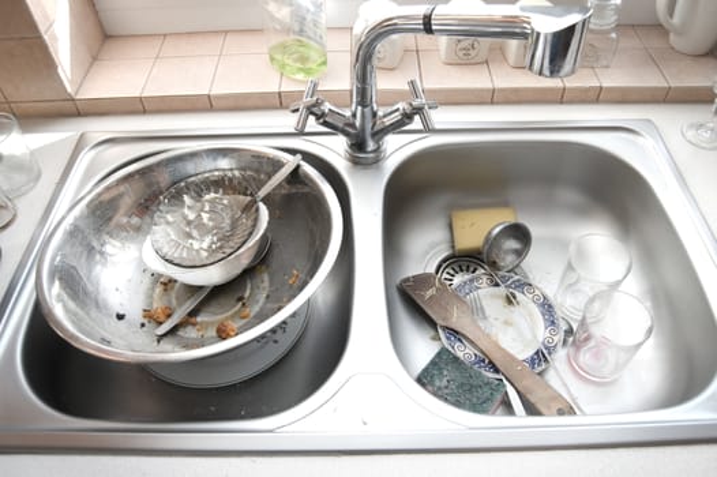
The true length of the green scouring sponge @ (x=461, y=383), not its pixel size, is 3.7 inches.
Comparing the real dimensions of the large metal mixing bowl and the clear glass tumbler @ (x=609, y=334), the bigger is the large metal mixing bowl.
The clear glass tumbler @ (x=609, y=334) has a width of 3.0 inches.
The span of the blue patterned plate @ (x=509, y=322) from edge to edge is 5.9 inches.
